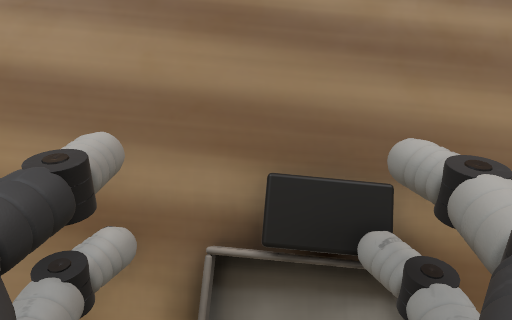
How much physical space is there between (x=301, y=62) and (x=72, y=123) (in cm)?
11.4

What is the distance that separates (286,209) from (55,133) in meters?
0.115

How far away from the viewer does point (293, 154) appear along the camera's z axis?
7.15 inches

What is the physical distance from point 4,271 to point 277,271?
0.109m

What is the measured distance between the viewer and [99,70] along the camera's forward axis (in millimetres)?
189

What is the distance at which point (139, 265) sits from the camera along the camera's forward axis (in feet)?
0.561

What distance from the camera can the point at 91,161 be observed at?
0.110 m

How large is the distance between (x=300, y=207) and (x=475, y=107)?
0.105 meters

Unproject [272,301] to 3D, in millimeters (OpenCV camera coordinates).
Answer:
(7, 61, 166)

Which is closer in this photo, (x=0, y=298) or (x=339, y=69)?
(x=0, y=298)

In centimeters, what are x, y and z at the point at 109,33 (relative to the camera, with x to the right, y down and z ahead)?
(-7.3, -6.3, 19.3)

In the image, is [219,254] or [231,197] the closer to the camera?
[219,254]

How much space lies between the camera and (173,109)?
0.608 feet

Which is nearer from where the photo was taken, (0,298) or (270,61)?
(0,298)

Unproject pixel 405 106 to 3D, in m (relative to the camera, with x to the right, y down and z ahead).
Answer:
(0.073, -0.026, 0.187)

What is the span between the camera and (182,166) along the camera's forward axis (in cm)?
18.0

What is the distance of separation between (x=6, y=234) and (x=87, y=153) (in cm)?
3.6

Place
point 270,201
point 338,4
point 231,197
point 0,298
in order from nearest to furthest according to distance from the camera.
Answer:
point 0,298 < point 270,201 < point 231,197 < point 338,4

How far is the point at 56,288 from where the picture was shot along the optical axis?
11.0 centimetres

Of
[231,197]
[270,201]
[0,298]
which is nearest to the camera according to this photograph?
[0,298]

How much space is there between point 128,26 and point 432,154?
0.511 ft

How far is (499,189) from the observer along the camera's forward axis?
90mm

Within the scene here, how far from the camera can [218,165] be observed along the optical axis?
18.0cm
